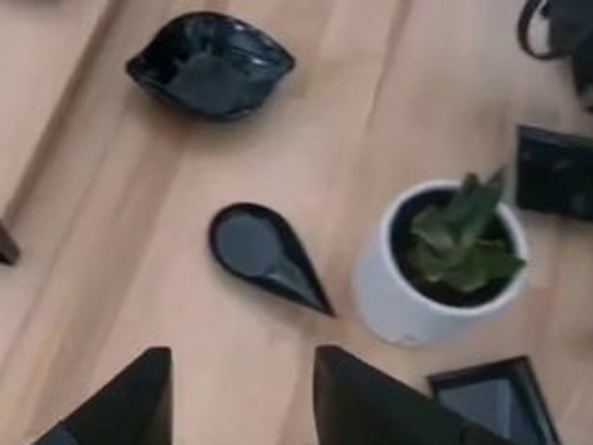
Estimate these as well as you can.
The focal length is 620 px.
1. how far is it the surface at x=23, y=25 to the surface at x=432, y=383
Give it in cm.
33.3
2. From the camera, how far is the surface at x=225, y=193, in cm?
40.3
3. what is distance between the surface at x=187, y=430 and the surface at x=76, y=385
Give it in cm.
6.9
4. Please tell me the depth of the surface at x=4, y=208 as seen from the camera. Give it in cm.
32.7
5. Tell me if the surface at x=432, y=383 is nearer to the camera than 80 cm.
Yes.
6. How far off is the surface at x=76, y=385 from whoever took this picture, in cm?
33.6
7. What's the camera depth reading for the surface at x=187, y=430, in cm?
33.7
8. What's the distance from my viewpoint to the surface at x=23, y=25, in cm?
37.8
